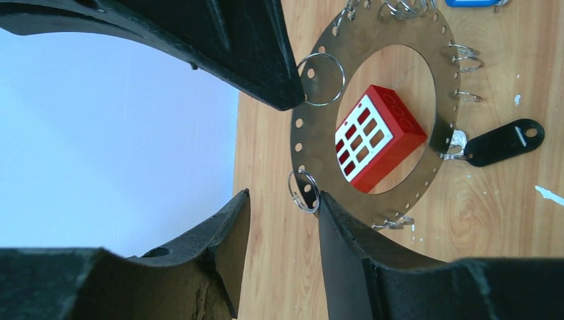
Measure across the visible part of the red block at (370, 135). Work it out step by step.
Physical size ≈ 6.8 cm
Edge pixels: (350, 112), (397, 165)
Size in the image = √((397 − 350)² + (165 − 112)²) = 71 px
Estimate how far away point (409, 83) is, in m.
0.267
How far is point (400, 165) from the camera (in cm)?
27.1
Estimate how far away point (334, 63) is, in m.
0.137
